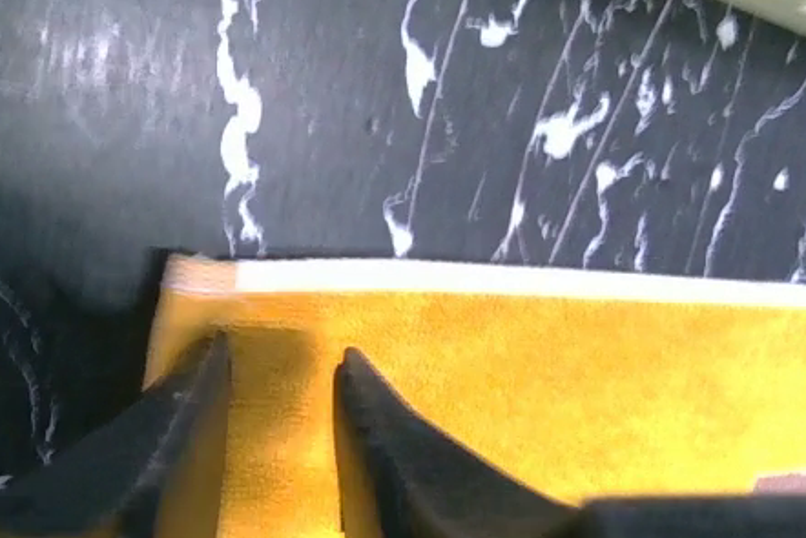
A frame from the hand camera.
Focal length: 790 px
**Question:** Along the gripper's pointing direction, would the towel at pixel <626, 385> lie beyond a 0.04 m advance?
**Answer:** No.

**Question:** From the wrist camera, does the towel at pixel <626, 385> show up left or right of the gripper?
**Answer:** right

